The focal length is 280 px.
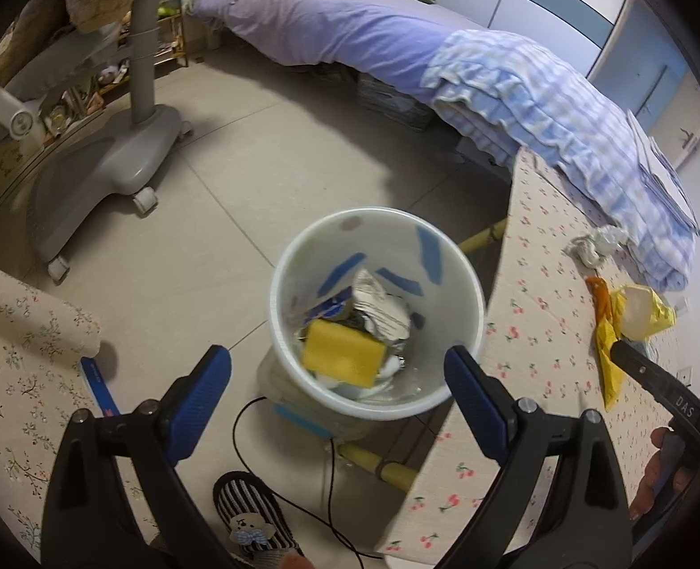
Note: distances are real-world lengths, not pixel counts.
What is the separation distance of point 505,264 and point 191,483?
59.7cm

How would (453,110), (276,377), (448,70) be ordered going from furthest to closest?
(453,110)
(448,70)
(276,377)

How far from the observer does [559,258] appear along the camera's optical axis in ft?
0.915

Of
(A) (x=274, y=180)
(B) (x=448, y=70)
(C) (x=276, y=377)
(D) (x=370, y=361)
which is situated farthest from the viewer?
(A) (x=274, y=180)

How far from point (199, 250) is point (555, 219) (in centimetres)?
65.7

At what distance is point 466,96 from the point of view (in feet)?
1.218

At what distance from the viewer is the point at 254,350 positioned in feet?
1.536

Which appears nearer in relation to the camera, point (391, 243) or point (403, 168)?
point (391, 243)

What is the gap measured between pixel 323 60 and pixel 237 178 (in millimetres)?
465

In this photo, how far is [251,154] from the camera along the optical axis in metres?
0.652

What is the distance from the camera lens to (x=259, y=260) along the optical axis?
1.765ft

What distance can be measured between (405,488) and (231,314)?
41.5cm

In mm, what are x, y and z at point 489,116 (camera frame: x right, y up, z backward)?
(258, 300, -384)

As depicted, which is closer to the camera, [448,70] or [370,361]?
[370,361]

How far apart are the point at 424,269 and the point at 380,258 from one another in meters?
0.055

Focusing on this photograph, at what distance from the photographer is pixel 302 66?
2.809ft

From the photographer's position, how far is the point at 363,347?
0.939 feet

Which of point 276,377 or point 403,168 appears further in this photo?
point 403,168

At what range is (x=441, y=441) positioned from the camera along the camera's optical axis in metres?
0.175

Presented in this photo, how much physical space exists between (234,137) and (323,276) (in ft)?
2.051

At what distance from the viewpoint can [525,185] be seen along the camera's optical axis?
320 mm

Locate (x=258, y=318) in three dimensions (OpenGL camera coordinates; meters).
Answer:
(-0.171, -0.064, -0.493)

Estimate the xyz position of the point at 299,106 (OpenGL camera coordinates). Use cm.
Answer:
(-16.7, 60.3, -77.9)
